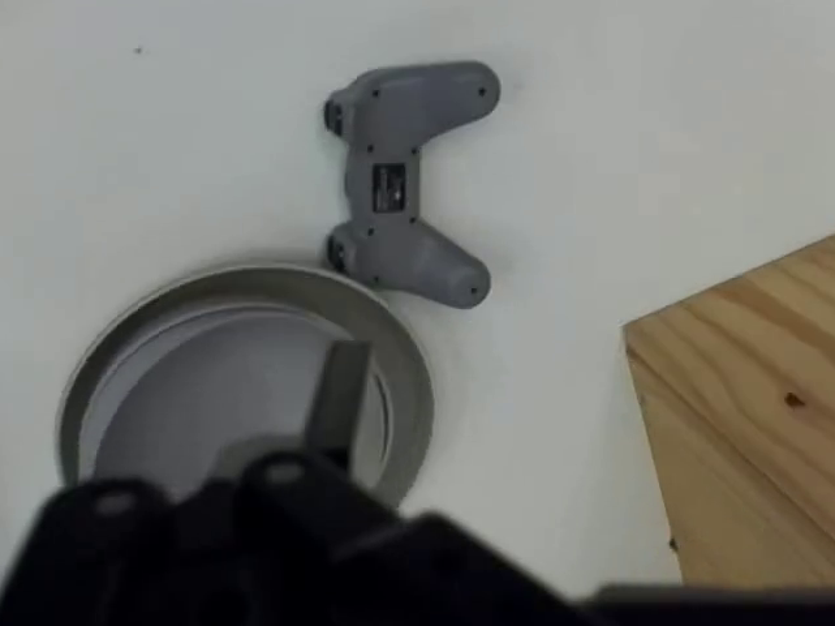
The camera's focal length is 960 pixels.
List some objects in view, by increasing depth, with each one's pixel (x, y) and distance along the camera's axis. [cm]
gray game controller: [386, 118], 53.0 cm
gray round bowl: [207, 374], 54.7 cm

